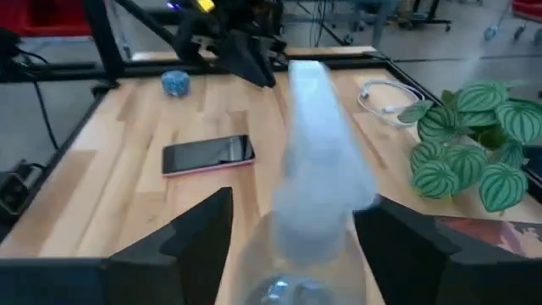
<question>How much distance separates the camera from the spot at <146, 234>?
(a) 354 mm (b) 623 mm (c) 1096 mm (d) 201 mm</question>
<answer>(a)</answer>
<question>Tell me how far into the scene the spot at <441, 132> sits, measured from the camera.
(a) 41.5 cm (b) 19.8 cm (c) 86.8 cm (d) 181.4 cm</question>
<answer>(a)</answer>
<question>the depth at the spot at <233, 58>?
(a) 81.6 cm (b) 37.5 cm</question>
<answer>(b)</answer>
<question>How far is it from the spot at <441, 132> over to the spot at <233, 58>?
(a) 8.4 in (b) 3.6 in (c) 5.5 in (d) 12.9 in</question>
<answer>(d)</answer>
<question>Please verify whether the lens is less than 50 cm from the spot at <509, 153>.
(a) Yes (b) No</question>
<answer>(a)</answer>
